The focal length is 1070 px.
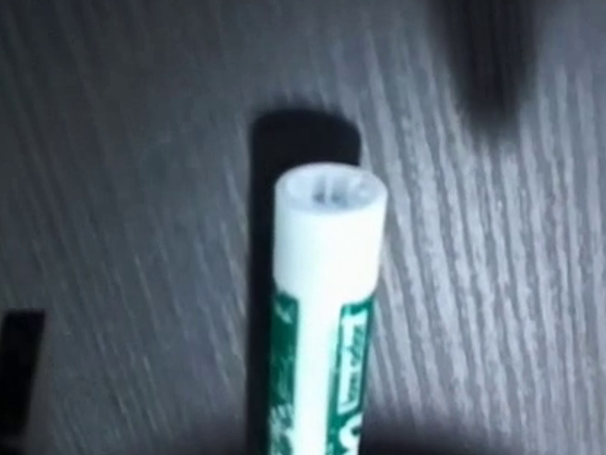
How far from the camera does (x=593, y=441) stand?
0.228 meters

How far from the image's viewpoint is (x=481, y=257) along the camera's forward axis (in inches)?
7.91

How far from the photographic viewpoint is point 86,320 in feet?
0.642

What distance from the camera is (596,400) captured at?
223mm

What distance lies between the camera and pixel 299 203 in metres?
0.173

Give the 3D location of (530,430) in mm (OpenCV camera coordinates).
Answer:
(45, 41, 225)

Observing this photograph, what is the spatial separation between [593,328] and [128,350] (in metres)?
0.088

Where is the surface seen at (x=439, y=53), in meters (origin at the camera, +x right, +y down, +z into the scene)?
(0.021, -0.028, 0.178)

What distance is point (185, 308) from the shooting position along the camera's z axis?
19.8 centimetres

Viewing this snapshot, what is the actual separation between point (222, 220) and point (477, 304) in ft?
0.169

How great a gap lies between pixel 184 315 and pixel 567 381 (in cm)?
7.7

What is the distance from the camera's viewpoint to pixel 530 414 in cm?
22.3

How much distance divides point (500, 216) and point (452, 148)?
0.056ft

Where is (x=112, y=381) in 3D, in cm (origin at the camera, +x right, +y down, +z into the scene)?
(-3.7, 3.0, 20.4)

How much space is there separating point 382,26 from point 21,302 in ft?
0.264

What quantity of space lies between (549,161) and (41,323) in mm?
95

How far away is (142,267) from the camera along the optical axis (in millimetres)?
192

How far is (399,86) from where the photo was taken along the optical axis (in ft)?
0.590
